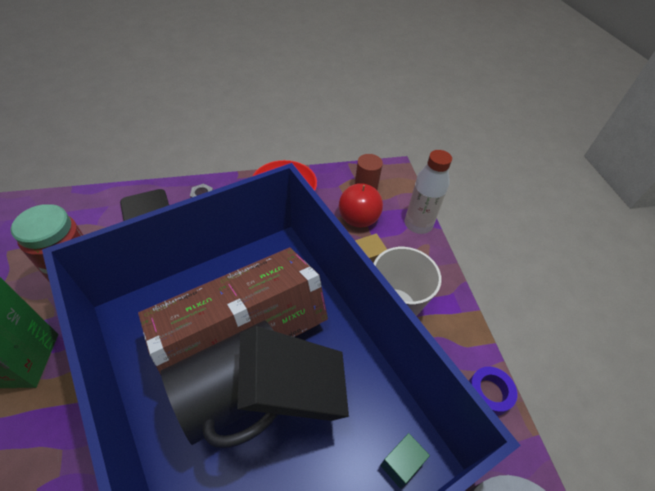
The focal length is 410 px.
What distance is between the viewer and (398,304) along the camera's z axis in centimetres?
41.9

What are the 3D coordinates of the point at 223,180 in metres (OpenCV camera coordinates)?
(-0.173, -0.109, 0.691)

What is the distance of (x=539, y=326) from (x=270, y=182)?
113.5cm

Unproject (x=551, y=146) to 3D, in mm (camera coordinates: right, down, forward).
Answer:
(1036, -460, 1915)

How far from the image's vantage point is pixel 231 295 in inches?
18.11

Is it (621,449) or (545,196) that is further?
(545,196)

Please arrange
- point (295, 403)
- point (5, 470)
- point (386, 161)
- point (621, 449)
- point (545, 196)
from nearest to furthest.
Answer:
point (295, 403) → point (5, 470) → point (386, 161) → point (621, 449) → point (545, 196)

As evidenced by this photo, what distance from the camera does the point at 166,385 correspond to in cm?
36.9

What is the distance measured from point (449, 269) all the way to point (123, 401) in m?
0.449

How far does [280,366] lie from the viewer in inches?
13.92

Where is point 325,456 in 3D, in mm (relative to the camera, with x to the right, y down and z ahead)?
(-2, 222, 436)

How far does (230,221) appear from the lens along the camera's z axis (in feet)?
1.809

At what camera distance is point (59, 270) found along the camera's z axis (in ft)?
1.437

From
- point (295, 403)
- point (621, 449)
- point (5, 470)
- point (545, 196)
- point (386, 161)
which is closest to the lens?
point (295, 403)

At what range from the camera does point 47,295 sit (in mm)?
541

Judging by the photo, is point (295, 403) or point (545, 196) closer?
point (295, 403)

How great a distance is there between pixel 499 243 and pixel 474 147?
1.836 ft

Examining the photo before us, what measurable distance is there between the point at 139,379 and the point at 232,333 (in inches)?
5.33

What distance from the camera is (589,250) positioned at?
1.532m

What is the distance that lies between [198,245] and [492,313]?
1.084 metres

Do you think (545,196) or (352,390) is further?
(545,196)

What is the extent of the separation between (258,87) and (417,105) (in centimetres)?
81.1

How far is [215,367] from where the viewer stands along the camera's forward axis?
38.1 centimetres
